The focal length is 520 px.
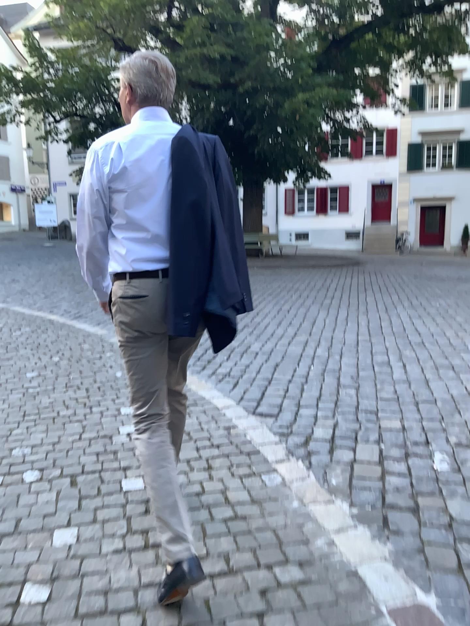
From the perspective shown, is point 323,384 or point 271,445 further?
point 323,384

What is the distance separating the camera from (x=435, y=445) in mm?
2934

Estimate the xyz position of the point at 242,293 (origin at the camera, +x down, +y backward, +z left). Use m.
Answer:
(-0.04, -1.73, -0.03)

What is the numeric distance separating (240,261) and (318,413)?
1925 millimetres

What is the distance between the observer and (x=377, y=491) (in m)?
2.49

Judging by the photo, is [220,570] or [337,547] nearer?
[220,570]

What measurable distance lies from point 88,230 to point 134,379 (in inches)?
21.0

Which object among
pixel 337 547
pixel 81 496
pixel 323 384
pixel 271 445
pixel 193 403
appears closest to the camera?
pixel 337 547

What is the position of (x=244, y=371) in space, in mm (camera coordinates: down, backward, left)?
(551, -4398, -91)

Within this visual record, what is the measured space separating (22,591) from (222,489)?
973 millimetres

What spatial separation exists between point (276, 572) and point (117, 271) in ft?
4.02

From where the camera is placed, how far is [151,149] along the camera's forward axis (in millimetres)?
1712

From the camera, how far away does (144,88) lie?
1.79 metres

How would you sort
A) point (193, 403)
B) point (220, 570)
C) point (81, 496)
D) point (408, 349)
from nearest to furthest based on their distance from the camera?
point (220, 570) < point (81, 496) < point (193, 403) < point (408, 349)

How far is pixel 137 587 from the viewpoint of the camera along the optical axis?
180 centimetres

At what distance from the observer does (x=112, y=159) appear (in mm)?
1720

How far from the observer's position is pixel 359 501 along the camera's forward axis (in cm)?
242

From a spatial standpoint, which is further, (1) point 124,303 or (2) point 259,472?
(2) point 259,472

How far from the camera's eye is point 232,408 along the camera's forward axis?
3545mm

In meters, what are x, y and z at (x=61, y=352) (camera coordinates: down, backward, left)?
(0.44, -4.98, 1.64)

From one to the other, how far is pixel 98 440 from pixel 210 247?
1.75 m

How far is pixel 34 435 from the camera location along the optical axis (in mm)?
3057

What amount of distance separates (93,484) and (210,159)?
166cm
